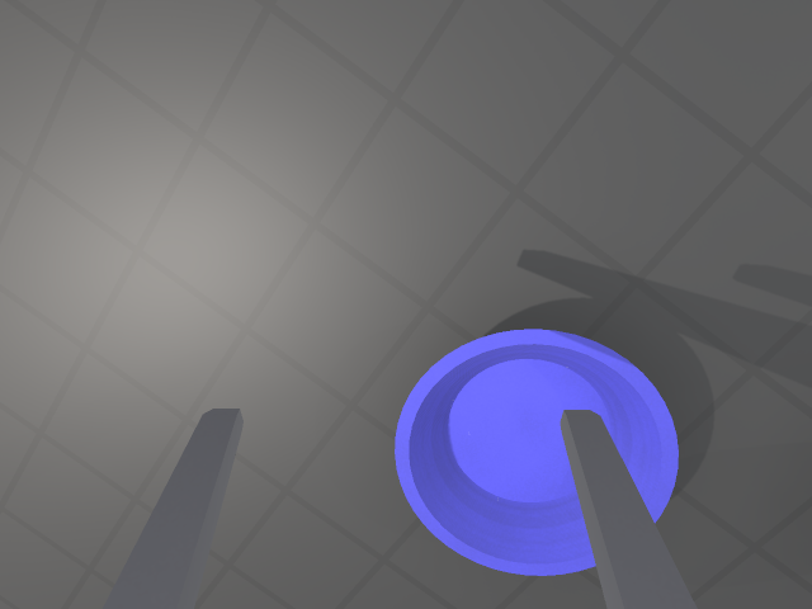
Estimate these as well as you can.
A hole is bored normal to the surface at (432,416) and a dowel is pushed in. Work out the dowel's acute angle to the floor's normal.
Approx. 56°.
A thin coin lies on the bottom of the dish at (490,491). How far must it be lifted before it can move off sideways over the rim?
Approx. 1.7 cm.
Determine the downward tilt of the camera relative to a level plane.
Approx. 72°.
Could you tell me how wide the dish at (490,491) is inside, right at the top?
Approx. 7.7 cm.
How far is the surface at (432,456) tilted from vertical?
Approx. 34°.
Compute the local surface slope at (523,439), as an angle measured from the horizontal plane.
Approx. 0°.
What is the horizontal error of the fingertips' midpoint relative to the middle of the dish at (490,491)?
Approx. 5.3 cm.
